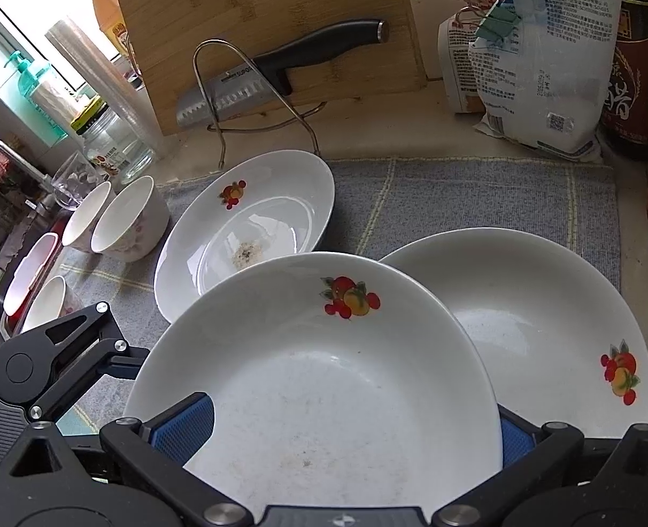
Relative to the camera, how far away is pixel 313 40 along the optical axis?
280 mm

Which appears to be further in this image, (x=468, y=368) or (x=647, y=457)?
(x=468, y=368)

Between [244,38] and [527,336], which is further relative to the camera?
[244,38]

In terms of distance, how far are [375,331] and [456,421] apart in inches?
1.90

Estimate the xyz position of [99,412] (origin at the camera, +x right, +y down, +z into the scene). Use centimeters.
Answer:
(-21.6, 13.5, 31.5)

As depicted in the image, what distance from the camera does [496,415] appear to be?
9.8 centimetres

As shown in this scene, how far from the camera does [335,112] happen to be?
41.3 centimetres

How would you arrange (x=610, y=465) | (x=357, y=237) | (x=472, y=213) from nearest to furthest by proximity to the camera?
(x=610, y=465)
(x=472, y=213)
(x=357, y=237)

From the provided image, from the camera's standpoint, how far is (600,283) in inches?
6.12

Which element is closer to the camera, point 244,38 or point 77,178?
point 244,38

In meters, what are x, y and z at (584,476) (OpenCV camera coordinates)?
(0.062, 0.049, 0.069)

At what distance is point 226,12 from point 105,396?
1.256ft

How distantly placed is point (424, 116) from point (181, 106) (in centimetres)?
27.0

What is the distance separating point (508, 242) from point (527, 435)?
130mm

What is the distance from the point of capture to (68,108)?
0.57 metres

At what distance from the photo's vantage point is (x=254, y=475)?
0.14 metres

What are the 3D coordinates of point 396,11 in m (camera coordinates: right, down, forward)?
(0.051, -0.191, 0.252)

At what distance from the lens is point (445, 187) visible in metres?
0.28

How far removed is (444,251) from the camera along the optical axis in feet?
0.70

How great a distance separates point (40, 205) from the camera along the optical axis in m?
0.74

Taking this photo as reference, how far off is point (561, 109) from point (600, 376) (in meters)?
0.17

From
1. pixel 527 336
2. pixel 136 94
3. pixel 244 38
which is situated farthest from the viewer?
pixel 136 94

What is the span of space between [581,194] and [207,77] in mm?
365
